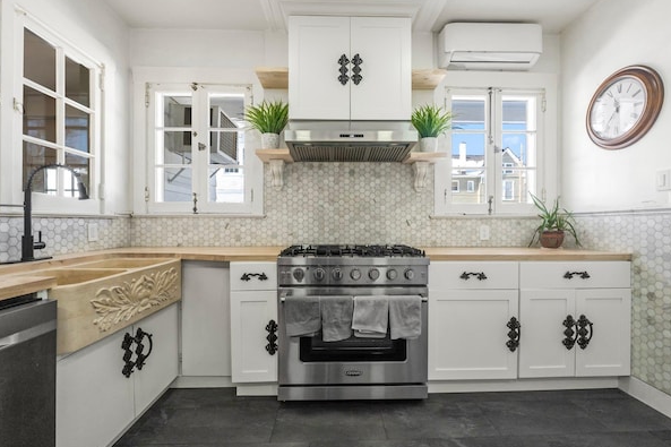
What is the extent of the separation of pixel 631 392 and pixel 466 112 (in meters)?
2.30

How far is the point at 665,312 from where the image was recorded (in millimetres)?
2010

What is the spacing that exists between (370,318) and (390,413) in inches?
22.7

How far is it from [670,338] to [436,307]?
4.30ft

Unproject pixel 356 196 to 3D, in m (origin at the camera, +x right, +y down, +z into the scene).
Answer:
(0.18, -0.22, 2.87)

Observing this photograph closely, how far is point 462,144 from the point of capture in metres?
2.94

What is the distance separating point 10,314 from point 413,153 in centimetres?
232

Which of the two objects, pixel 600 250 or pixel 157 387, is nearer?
pixel 157 387

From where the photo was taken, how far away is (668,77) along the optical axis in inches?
79.3

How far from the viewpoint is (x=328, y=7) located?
2431 millimetres

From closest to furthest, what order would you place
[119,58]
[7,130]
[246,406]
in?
[7,130], [246,406], [119,58]

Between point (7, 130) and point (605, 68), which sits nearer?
point (7, 130)

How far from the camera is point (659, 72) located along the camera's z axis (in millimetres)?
2066

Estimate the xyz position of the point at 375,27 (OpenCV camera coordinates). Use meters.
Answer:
(0.28, -1.38, 2.47)

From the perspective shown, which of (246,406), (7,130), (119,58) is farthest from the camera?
(119,58)

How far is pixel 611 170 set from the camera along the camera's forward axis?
2.40m

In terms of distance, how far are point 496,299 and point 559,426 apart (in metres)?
0.74

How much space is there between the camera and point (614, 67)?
7.81 ft

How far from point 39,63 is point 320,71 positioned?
1.65m

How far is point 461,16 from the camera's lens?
2680 millimetres

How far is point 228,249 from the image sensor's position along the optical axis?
260 centimetres

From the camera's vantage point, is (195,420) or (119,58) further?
(119,58)

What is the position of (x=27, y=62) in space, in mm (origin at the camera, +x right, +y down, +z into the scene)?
(-1672, -873, 1926)
